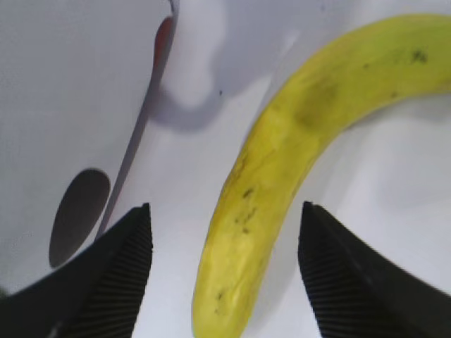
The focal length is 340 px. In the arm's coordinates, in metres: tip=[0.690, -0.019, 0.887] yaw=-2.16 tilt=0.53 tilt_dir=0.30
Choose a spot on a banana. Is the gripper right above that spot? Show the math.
Banana: at (282, 176)
Spot straight below the gripper: (249, 209)
Offset right in the image: about 0.013 m
Offset up in the image: about 0.015 m
Image right, in the arm's axes = (cos(yaw), sin(yaw)) = (cos(-2.16), sin(-2.16)) = (-0.556, -0.831)
Image up, in the arm's axes = (-sin(yaw), cos(yaw)) = (0.831, -0.556)
Move = offset right * image right + offset up * image up = 0.013 * (-0.556, -0.831) + 0.015 * (0.831, -0.556) = (0.005, -0.019) m
Target = tip + move = (0.690, -0.019) + (0.005, -0.019) = (0.695, -0.038) m
Length of the move = sqrt(0.005^2 + (-0.019)^2) = 0.01965 m
Lined up (within 0.02 m)? 0.01965 < 0.02, so yes
